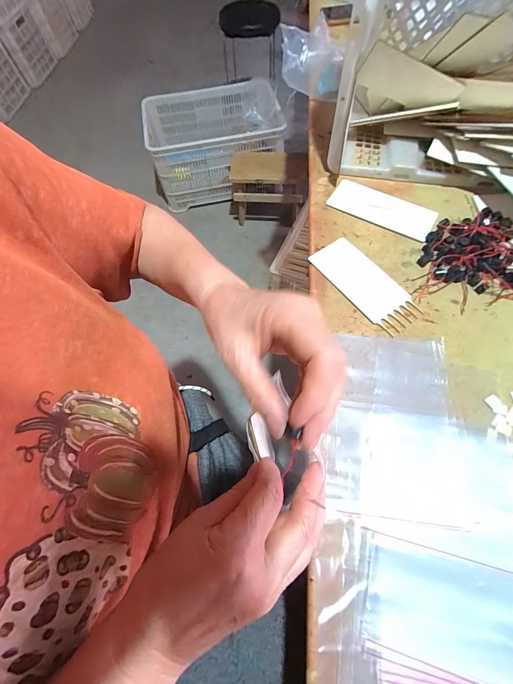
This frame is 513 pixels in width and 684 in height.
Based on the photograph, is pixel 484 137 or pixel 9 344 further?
pixel 484 137

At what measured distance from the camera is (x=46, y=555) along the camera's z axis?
0.590 ft

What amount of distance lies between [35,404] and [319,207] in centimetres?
41.7

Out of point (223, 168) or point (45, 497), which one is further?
point (223, 168)

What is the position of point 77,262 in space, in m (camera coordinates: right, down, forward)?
(-0.161, -0.072, 0.258)

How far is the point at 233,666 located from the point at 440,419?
13.71 inches

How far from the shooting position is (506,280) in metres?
0.358

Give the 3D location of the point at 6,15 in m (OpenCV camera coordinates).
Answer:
(-1.404, -1.837, 1.618)

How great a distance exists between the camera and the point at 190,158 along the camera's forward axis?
1.299 metres

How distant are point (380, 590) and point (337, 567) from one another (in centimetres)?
3.7

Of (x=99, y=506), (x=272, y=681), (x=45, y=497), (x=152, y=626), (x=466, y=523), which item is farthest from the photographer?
(x=272, y=681)

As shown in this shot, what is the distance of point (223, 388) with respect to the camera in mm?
1053

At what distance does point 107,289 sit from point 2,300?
15.4cm

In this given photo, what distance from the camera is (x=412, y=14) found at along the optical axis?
402mm

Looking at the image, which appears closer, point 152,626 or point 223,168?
point 152,626

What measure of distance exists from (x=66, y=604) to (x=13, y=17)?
2.799 m

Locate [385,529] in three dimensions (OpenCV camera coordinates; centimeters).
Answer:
(11.3, 16.3, 25.1)

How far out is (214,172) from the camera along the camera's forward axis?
1.342 m

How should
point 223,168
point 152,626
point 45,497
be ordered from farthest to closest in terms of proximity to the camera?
point 223,168
point 45,497
point 152,626

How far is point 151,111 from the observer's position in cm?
135.0

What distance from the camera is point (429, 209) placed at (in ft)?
1.382

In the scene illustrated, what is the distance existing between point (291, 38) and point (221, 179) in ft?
3.086

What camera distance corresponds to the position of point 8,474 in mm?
159
